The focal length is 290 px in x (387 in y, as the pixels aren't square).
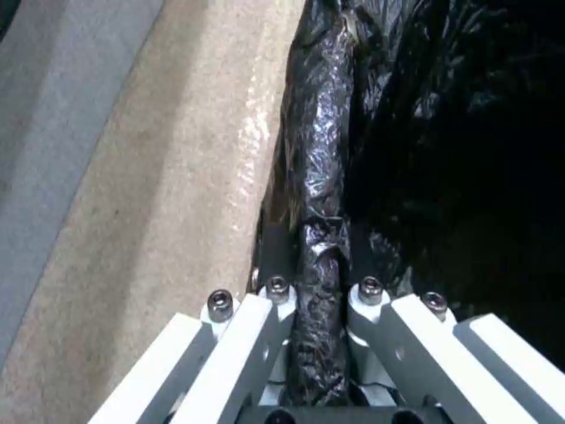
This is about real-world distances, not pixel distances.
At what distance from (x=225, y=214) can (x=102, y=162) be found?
0.184 meters

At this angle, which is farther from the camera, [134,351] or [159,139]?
[159,139]

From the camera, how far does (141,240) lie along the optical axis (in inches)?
14.59

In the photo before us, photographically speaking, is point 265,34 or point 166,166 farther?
point 265,34

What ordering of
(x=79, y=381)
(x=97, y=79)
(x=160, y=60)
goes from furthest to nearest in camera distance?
(x=160, y=60)
(x=97, y=79)
(x=79, y=381)

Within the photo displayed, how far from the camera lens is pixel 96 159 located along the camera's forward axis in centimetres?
39.9

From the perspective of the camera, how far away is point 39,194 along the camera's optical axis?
325 mm

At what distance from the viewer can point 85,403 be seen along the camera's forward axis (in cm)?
31.7

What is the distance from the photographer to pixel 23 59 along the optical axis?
0.900ft

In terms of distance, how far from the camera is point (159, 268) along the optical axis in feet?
1.184

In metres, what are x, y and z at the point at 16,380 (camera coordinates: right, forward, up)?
(-0.302, 0.322, -0.139)

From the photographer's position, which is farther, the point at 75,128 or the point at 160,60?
the point at 160,60

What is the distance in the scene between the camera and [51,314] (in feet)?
1.124

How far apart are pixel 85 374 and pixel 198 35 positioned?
391 mm

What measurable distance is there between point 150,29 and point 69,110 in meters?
0.181

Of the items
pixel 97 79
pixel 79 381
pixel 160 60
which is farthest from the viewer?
pixel 160 60

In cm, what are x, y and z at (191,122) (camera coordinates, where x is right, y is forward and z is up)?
(-13.5, 42.0, 10.1)

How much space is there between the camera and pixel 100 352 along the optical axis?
33.2 centimetres

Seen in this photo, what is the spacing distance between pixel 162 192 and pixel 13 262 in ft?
0.536

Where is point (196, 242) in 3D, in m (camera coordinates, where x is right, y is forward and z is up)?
(-0.113, 0.371, -0.027)

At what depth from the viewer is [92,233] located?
371 millimetres

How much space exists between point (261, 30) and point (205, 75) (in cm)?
10.8

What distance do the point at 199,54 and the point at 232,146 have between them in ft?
0.458
